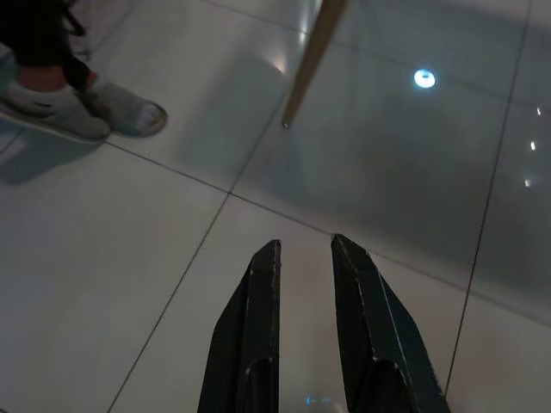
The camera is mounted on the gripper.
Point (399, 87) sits 36.7 inches from the camera.
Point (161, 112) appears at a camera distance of 34.6 inches.
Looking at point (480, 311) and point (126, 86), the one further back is point (126, 86).
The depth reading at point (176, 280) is 28.6 inches.
